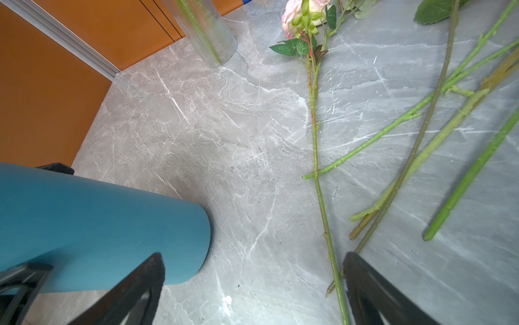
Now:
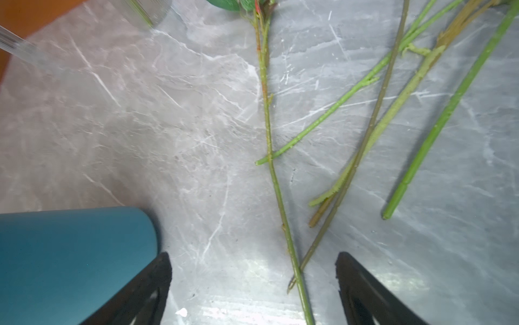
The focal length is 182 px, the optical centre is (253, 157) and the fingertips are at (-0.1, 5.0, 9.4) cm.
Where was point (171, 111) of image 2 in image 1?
[231, 130]
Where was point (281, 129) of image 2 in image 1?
[326, 151]
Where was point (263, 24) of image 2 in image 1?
[314, 65]
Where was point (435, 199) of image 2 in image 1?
[481, 228]
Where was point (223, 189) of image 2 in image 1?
[271, 197]
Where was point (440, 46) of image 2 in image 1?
[484, 89]
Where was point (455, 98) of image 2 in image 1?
[500, 135]
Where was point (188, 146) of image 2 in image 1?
[243, 159]
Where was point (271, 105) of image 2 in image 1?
[319, 131]
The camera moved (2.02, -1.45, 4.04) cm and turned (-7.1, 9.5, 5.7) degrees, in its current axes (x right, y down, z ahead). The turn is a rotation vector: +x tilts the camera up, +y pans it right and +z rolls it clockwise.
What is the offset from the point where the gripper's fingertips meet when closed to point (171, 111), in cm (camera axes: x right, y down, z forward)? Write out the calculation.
In image 1: (231, 130)
Lens distortion: small
Without the rotation = (231, 130) rotated by (7.1, -9.5, -5.7) degrees = (194, 109)
Shift in x = 194 - 171 = 23 px
Pixels from centre = 194 - 253 = -59 px
Depth = (focal length * move right - pixels from centre * move ahead) / shift = (182 * 2.02 - (-59) * 4.04) / 23 = (367.64 - (-238.36)) / 23 = 606 / 23 = 26.3 cm
Right of the camera: about -11.8 cm
Down from the camera: about -6.2 cm
From the fingertips = (right, down, depth) - fingertips = (-11.8, -6.2, 26.3) - (-0.1, 5.0, 9.4) = (-11.7, -11.2, 16.9) cm
Between the fingers? no
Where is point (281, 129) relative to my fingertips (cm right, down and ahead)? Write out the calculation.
In image 1: (326, 151)
Lens distortion: small
Without the rotation = (326, 151) rotated by (7.1, -9.5, -5.7) degrees = (292, 124)
Shift in x = 292 - 281 = 11 px
Pixels from centre = 292 - 253 = 39 px
Depth = (focal length * move right - pixels from centre * move ahead) / shift = (182 * 2.02 - 39 * 4.04) / 11 = (367.64 - 157.56) / 11 = 210.08 / 11 = 19.1 cm
Right of the camera: about 3.0 cm
Down from the camera: about -2.7 cm
From the fingertips = (right, down, depth) - fingertips = (3.0, -2.7, 19.1) - (-0.1, 5.0, 9.4) = (3.1, -7.7, 9.7) cm
Between the fingers? no
